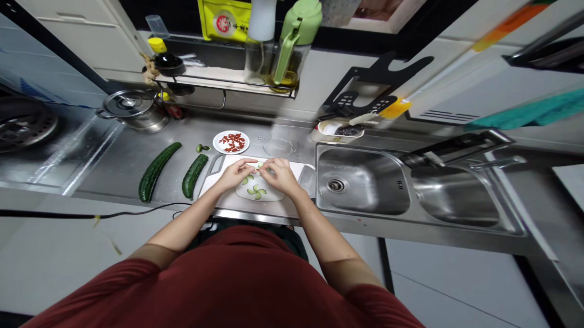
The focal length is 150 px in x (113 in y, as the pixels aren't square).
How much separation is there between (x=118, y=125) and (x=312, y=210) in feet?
2.78

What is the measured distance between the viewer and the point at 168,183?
45.8cm

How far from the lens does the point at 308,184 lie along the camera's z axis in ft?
1.90

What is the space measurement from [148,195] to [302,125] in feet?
2.21

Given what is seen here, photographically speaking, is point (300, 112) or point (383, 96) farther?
point (300, 112)

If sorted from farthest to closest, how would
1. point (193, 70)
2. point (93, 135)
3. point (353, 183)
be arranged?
point (353, 183) → point (93, 135) → point (193, 70)

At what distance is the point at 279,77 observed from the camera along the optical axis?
0.33m

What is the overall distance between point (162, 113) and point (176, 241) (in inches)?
23.53

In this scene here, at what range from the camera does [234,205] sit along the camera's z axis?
0.48m

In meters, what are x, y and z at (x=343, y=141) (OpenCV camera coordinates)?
(0.203, -0.124, 0.713)

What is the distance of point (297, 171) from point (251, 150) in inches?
8.25

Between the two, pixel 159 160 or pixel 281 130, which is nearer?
pixel 159 160

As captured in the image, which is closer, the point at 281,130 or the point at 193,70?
the point at 193,70

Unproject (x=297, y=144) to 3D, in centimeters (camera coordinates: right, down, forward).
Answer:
(2.0, -10.9, 67.6)

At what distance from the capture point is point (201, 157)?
1.629 ft

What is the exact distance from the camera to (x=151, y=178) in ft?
1.37

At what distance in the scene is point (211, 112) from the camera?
61.0cm

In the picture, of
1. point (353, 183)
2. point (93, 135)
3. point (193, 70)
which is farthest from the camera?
point (353, 183)

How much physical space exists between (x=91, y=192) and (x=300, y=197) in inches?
26.14

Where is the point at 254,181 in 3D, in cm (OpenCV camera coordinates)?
(-13.2, 8.4, 52.9)

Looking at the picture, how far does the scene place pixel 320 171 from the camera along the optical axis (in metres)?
0.85

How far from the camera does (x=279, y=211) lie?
0.52 m

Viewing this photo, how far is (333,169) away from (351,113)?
1.381ft
